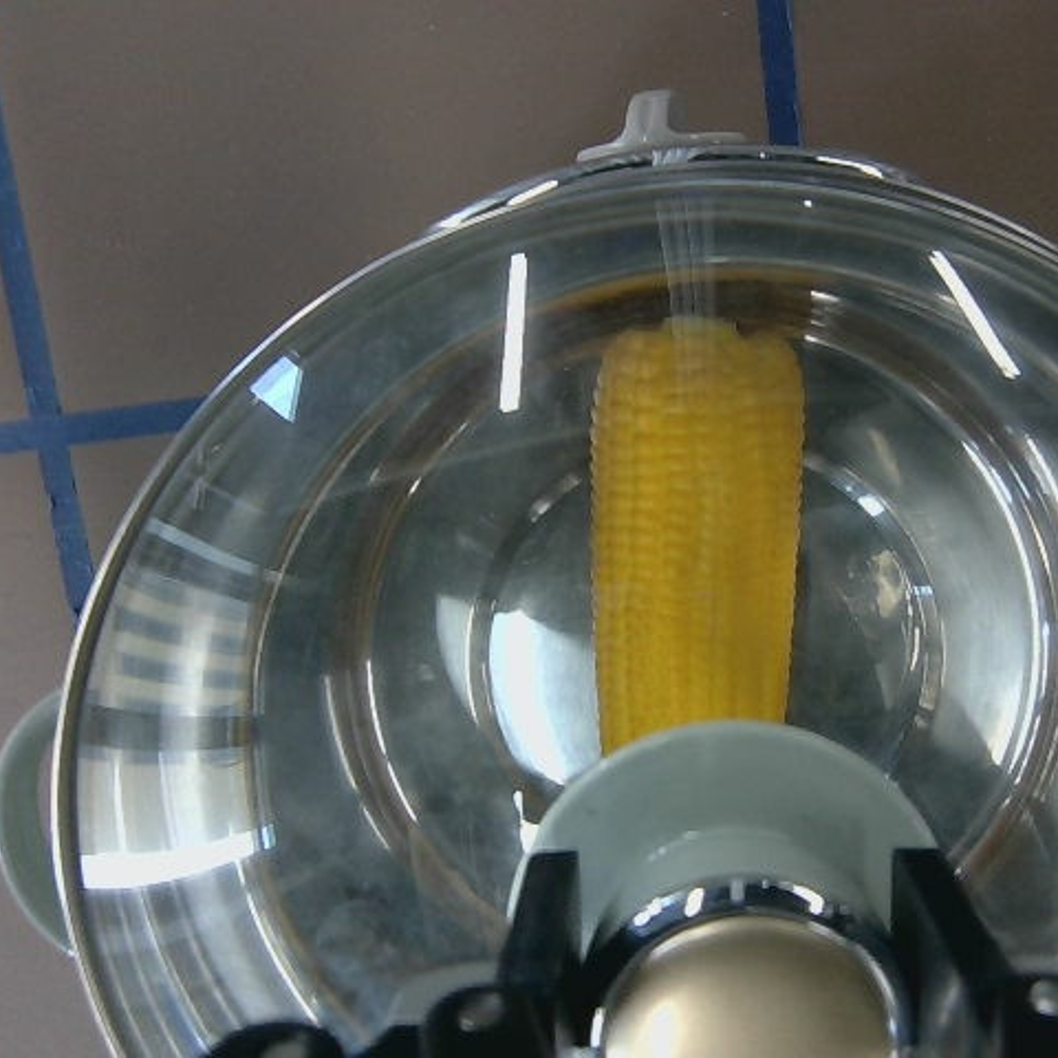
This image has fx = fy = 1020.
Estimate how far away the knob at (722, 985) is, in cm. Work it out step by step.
Actual size: about 3.3 cm
Endpoints: (618, 985), (873, 985)
Size in pixels = 873 - 618 = 255 px
Depth = focal length * actual size / size in pixels = 1020 * 3.3 / 255 = 13.2 cm
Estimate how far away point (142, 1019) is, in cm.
19.1
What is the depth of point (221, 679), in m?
0.205
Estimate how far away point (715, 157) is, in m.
0.191
